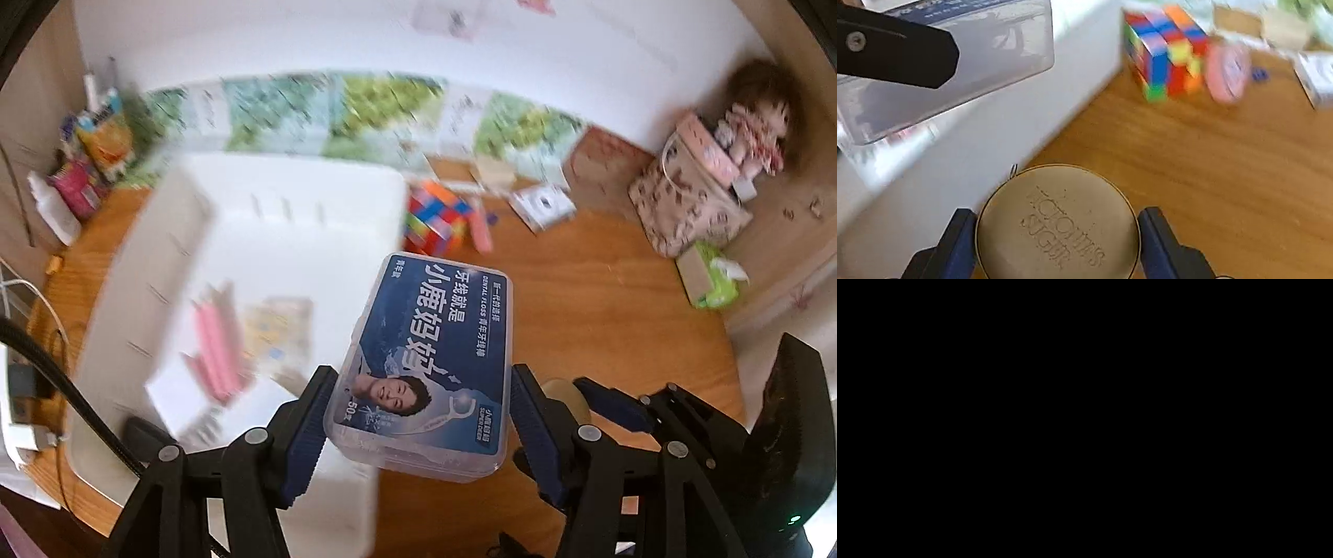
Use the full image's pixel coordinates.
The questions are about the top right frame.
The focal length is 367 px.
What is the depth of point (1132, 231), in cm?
11.2
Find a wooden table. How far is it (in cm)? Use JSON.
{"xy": [1291, 207], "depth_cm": 22.0}
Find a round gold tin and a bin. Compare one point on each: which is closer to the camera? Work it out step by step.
Round gold tin: pixel (1057, 240), depth ≈ 10.8 cm
Bin: pixel (995, 71), depth ≈ 12.9 cm
Depths: 10.8 < 12.9
Closer: round gold tin
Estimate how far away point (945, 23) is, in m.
0.11
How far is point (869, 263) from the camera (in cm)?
19.0
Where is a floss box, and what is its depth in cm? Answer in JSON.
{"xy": [966, 62], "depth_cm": 12.1}
